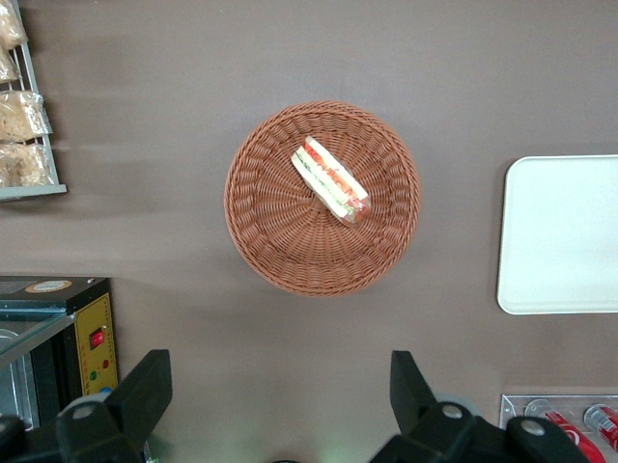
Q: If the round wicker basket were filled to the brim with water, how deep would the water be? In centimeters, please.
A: 4.6
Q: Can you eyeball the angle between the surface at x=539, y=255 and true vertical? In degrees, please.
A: 90
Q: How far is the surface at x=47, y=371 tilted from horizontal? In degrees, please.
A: 6
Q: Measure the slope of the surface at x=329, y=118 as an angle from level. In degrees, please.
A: 62
